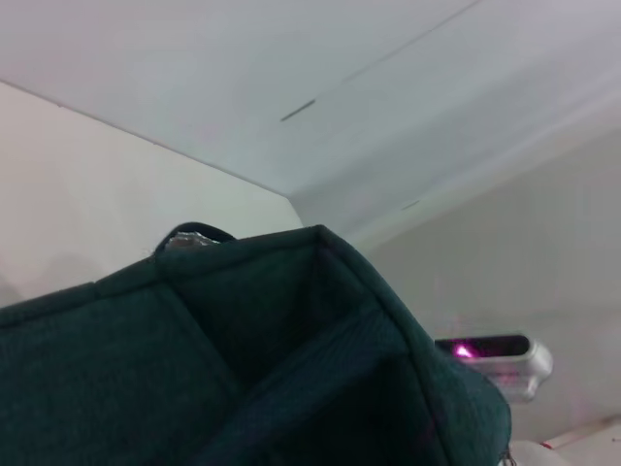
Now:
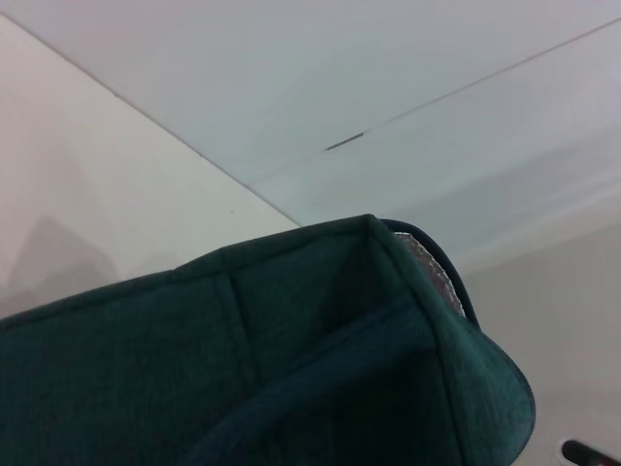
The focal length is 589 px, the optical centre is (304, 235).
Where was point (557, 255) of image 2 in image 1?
[540, 179]
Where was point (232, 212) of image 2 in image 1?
[197, 194]
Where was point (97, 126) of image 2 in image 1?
[42, 142]
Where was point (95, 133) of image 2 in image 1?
[41, 149]
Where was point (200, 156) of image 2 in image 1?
[157, 145]
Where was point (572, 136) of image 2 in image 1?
[528, 70]
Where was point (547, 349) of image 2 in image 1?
[538, 271]
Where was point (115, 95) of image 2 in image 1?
[58, 105]
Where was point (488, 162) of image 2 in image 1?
[448, 107]
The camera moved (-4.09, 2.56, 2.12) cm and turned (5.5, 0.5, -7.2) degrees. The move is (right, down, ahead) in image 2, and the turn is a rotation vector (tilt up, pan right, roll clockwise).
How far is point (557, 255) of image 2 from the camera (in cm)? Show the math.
In image 1: (540, 179)
Lens distortion: small
Corrected for the turn = (540, 179) rotated by (-5.5, -0.5, 7.2) degrees = (535, 265)
Disparity in x = 535 - 557 = -22 px
Pixels from centre = 535 - 304 = 231 px
Depth = (focal length * move right - pixels from centre * move ahead) / disparity = (589 * (-4.09) - 231 * 2.12) / (-22) = (-2409.01 - 489.72) / (-22) = -2898.73 / (-22) = 131.8 cm
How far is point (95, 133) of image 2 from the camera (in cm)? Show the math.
In image 1: (41, 149)
Lens distortion: small
Corrected for the turn = (41, 149) rotated by (-5.5, -0.5, 7.2) degrees = (47, 174)
Disparity in x = 47 - 95 = -48 px
Pixels from centre = 47 - 304 = -257 px
Depth = (focal length * move right - pixels from centre * move ahead) / disparity = (589 * (-4.09) - (-257) * 2.12) / (-48) = (-2409.01 - (-544.84)) / (-48) = -1864.17 / (-48) = 38.8 cm
